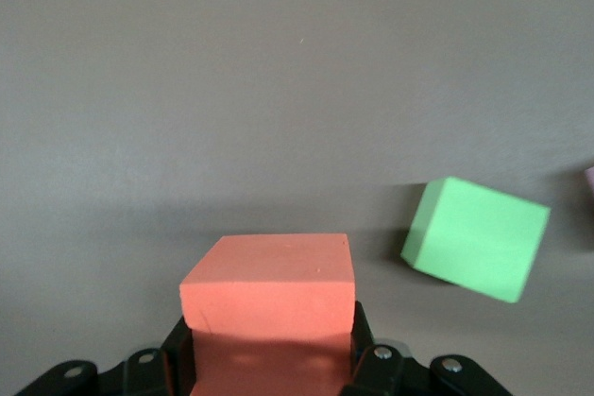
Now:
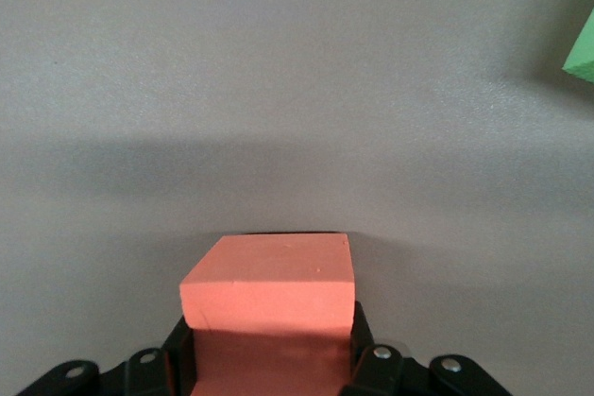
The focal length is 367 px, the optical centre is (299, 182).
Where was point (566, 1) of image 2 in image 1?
[396, 216]
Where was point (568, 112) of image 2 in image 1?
[407, 280]
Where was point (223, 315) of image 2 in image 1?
moved
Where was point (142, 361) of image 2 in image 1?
on the gripper
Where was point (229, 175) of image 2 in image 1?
hidden
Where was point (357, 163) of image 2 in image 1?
hidden
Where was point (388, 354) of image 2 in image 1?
on the gripper
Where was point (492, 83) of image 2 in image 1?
[360, 263]
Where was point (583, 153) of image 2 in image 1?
[420, 305]
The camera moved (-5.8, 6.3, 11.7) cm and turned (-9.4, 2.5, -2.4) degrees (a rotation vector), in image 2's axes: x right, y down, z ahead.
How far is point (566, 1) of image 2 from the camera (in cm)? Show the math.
In image 1: (396, 216)
Lens distortion: small
With the camera's turn undone = (396, 216) rotated by (9.4, -2.5, 2.4) degrees = (379, 159)
Disparity in x = 379 - 566 = -187 px
Pixels from centre = 379 - 299 = 80 px
Depth = (focal length * move right - pixels from centre * move ahead) / disparity = (367 * (-5.8) - 80 * 11.7) / (-187) = (-2128.6 - 936) / (-187) = -3064.6 / (-187) = 16.4 cm
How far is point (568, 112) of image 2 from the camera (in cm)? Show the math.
In image 1: (407, 280)
Lens distortion: small
With the camera's turn undone = (407, 280) rotated by (9.4, -2.5, 2.4) degrees = (384, 221)
Disparity in x = 384 - 568 = -184 px
Pixels from centre = 384 - 299 = 85 px
Depth = (focal length * move right - pixels from centre * move ahead) / disparity = (367 * (-5.8) - 85 * 11.7) / (-184) = (-2128.6 - 994.5) / (-184) = -3123.1 / (-184) = 17.0 cm
